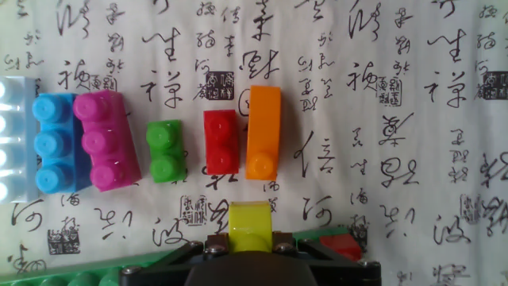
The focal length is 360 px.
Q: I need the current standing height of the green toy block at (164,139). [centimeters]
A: Approx. 3.7 centimeters.
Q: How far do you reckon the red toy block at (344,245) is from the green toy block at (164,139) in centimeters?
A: Approx. 19.5 centimeters.
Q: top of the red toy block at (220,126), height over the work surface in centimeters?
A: Approx. 5.5 centimeters.
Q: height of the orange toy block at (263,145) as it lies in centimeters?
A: Approx. 5.5 centimeters.
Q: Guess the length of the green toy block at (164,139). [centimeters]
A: Approx. 5.7 centimeters.
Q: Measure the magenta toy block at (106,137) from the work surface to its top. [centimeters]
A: Approx. 5.5 centimeters.
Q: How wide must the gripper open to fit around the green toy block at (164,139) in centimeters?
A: Approx. 3.1 centimeters.
